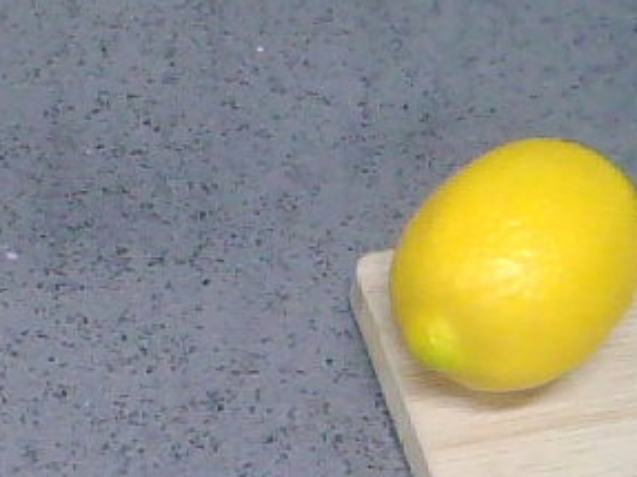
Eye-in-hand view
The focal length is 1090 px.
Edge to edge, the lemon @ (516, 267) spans 6.4 cm.
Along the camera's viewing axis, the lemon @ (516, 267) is 29.8 cm out.
